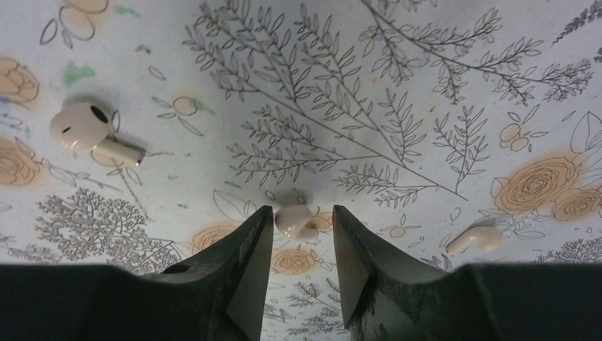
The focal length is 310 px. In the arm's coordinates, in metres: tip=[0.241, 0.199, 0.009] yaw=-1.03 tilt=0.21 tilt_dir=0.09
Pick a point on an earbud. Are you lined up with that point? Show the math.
Earbud: pixel (80, 126)
Where the gripper would land: (301, 201)
Offset right in the image: about -0.077 m
Offset up in the image: about 0.056 m
Image right, in the arm's axes = (cos(yaw), sin(yaw)) = (cos(-1.03), sin(-1.03)) = (0.515, -0.857)
Image up, in the arm's axes = (-sin(yaw), cos(yaw)) = (0.857, 0.515)
Move = offset right * image right + offset up * image up = -0.077 * (0.515, -0.857) + 0.056 * (0.857, 0.515) = (0.008, 0.095) m
New position = tip + move = (0.241, 0.199) + (0.008, 0.095) = (0.249, 0.294) m
Length of the move = sqrt(0.008^2 + 0.095^2) = 0.095 m
Lined up (within 0.02 m)? 0.095 >= 0.02, so no
